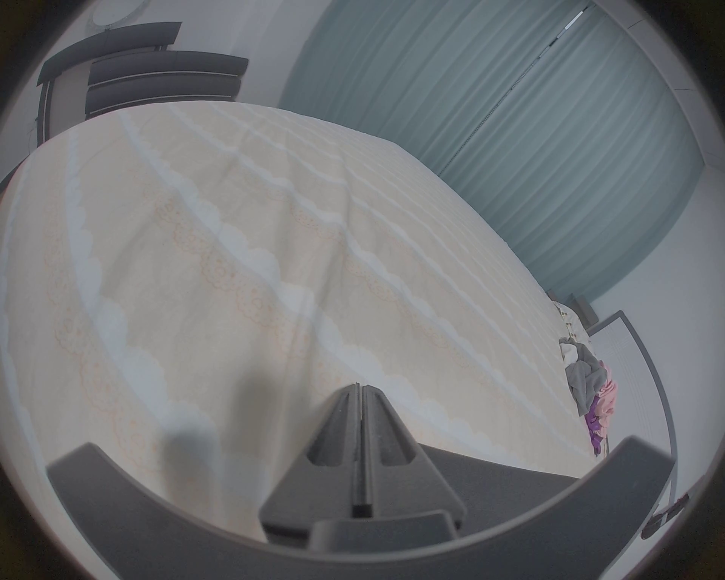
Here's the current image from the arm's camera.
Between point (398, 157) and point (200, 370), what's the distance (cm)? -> 82.0
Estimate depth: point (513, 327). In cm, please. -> 26.3
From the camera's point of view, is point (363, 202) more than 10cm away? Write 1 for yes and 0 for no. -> 1
